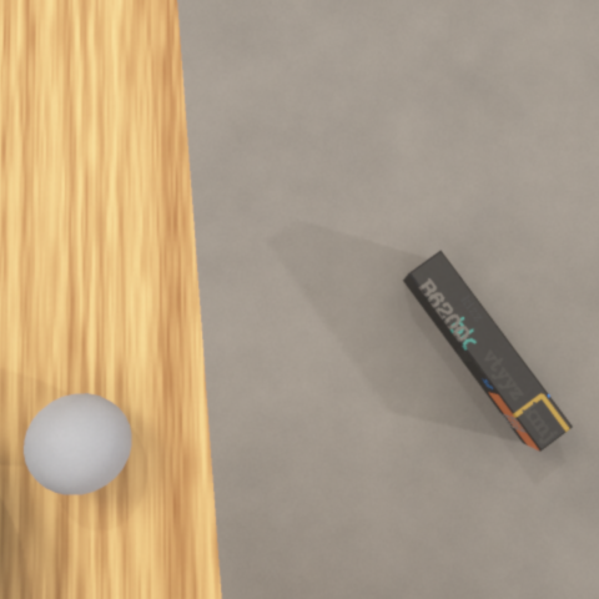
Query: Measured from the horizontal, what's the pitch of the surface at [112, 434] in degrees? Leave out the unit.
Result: 63
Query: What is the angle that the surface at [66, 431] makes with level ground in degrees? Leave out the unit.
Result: 23
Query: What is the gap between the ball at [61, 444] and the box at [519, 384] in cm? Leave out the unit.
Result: 13
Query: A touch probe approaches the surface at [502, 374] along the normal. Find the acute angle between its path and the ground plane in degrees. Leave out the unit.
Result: 90
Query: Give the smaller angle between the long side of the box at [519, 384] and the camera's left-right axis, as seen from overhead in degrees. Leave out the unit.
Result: 55
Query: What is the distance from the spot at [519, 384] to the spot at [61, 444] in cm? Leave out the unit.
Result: 18
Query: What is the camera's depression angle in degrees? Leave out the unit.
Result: 83
